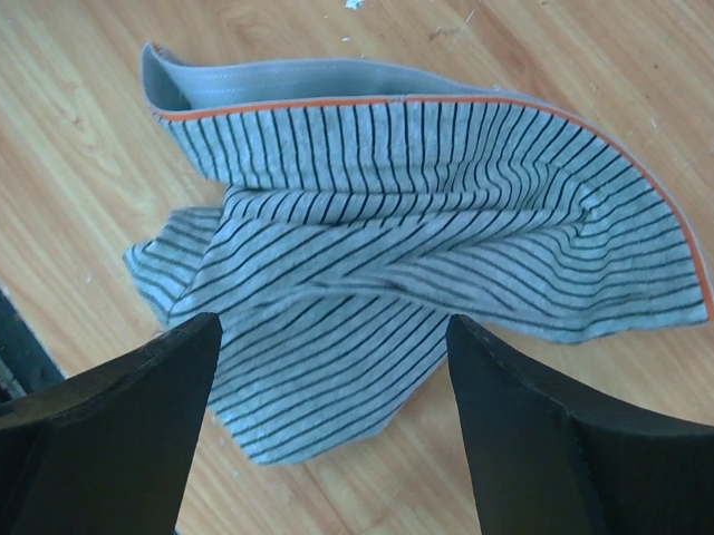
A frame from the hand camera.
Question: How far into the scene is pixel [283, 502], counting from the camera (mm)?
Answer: about 225 mm

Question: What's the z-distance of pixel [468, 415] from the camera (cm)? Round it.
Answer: about 12 cm

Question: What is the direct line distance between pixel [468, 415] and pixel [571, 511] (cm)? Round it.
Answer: about 6 cm

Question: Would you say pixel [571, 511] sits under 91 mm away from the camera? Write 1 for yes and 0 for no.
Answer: 1

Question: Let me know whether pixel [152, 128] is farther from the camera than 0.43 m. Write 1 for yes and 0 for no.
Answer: 0

